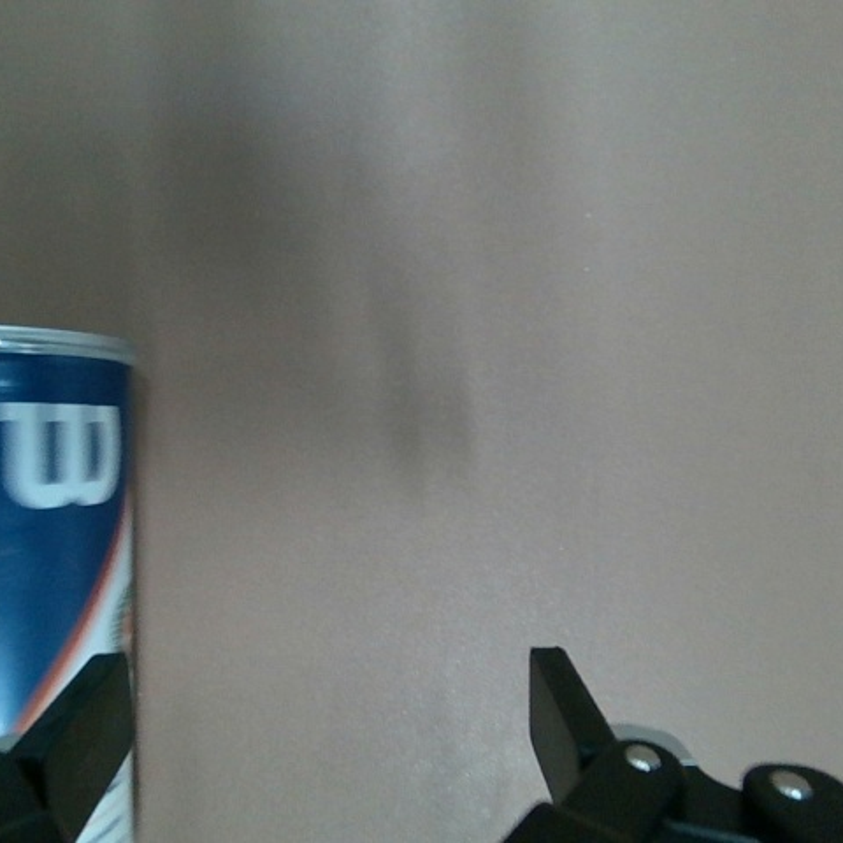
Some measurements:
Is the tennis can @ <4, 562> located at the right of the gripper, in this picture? No
